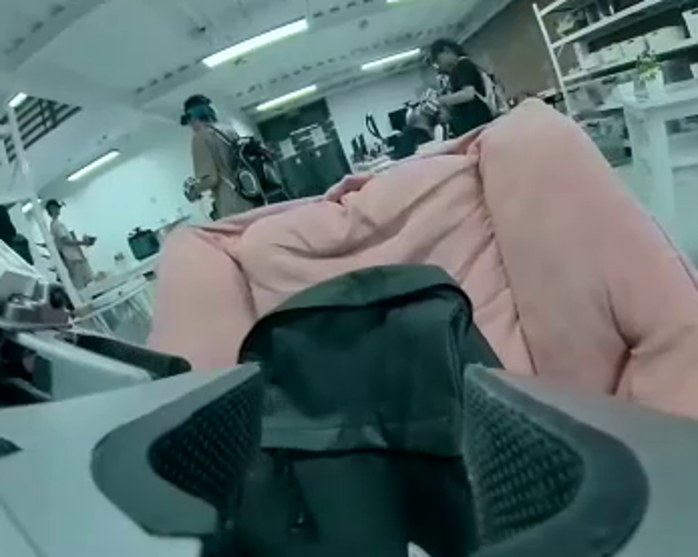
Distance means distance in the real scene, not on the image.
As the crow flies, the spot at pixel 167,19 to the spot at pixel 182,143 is two hundred fifteen centimetres.
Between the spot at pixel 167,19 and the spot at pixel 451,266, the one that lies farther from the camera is the spot at pixel 167,19.
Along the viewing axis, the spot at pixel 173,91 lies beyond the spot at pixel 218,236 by two hundred eighty-five centimetres.
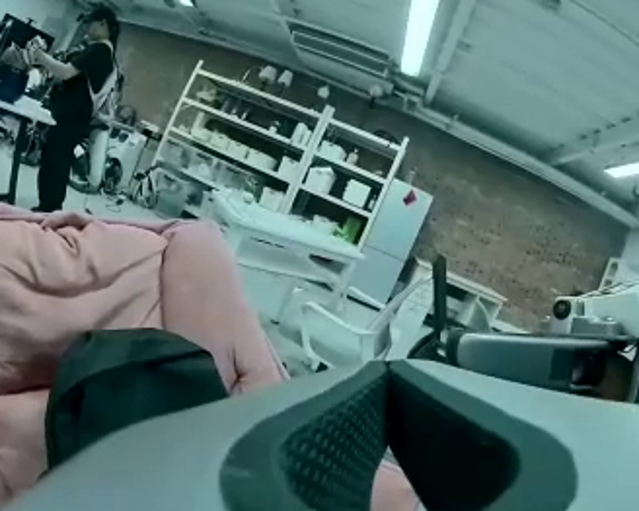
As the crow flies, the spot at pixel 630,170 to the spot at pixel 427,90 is two hundred fifty-seven centimetres.
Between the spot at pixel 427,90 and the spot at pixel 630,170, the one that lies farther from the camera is the spot at pixel 427,90.
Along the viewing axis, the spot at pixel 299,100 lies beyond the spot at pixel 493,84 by ninety-nine centimetres.
